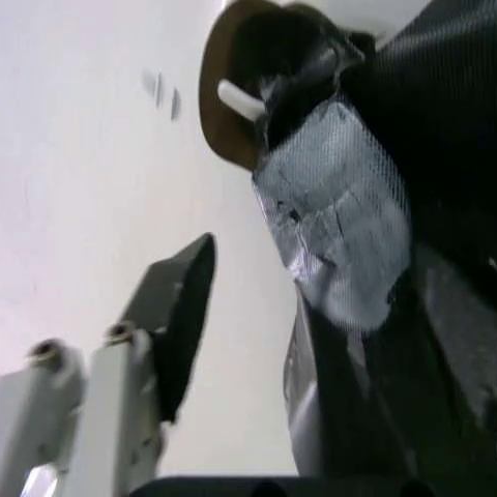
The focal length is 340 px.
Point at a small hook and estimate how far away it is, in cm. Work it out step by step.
Position in the image: (240, 100)
Edge pixels: (218, 88), (261, 114)
Span in the image = sqrt((261 - 218)^2 + (114 - 88)^2) = 50 px
Real span: about 2.0 cm
Depth = focal length * real span / span in the image = 340 * 2.0 / 50 = 13.6 cm
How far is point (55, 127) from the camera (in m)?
0.293
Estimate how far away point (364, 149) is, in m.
0.117
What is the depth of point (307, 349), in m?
0.165
